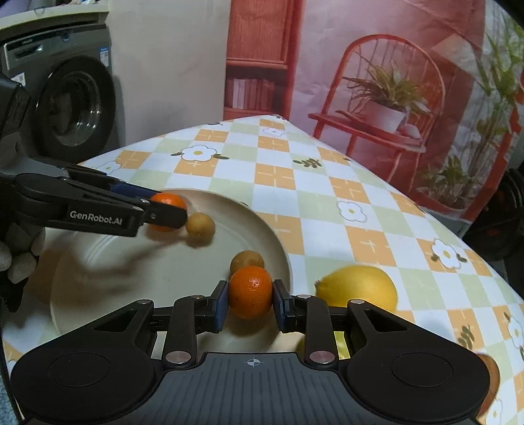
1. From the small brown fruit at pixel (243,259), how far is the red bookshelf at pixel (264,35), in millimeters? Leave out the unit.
681
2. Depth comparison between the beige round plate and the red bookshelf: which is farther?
red bookshelf
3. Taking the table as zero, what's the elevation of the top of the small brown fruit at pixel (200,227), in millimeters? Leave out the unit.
31
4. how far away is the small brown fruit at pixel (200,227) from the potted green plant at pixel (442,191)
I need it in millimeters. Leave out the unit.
1032
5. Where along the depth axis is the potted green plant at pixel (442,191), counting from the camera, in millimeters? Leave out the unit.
783
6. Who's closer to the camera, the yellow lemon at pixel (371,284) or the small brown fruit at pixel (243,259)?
yellow lemon
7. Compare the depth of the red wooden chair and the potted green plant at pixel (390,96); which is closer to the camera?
red wooden chair
